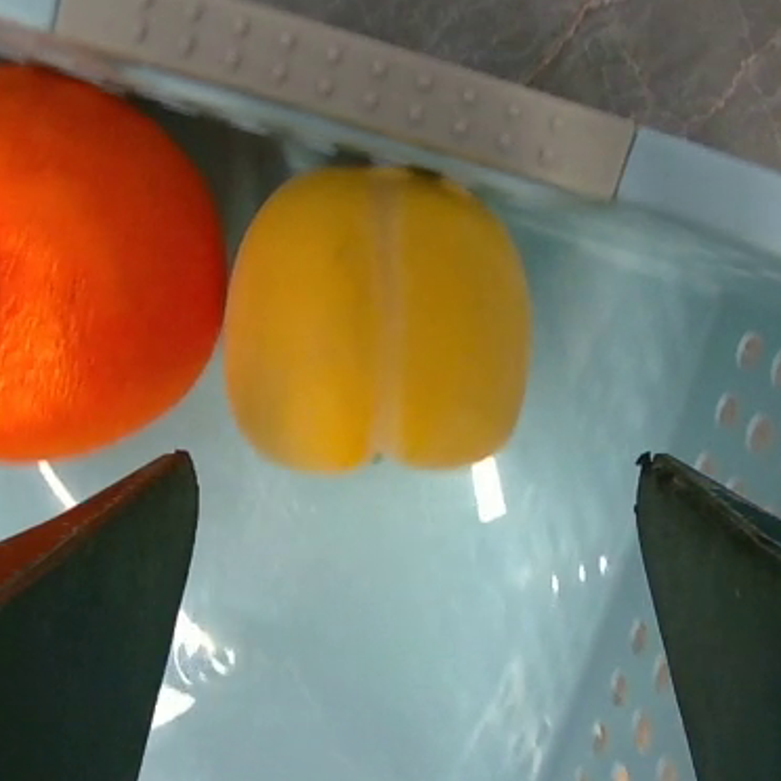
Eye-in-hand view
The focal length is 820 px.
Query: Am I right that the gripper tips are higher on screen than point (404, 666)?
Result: Yes.
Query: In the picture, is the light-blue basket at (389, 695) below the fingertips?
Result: Yes.
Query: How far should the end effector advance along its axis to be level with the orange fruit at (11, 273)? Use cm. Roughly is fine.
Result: Approximately 2 centimetres.
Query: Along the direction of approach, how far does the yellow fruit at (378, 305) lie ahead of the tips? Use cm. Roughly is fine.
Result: 2 centimetres in the pointing direction.
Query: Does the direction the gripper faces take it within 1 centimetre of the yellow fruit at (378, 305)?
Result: No
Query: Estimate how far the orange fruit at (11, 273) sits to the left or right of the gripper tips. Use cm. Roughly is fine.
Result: Roughly 7 centimetres left.
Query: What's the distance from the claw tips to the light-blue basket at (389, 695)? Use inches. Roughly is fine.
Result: I estimate 4 inches.
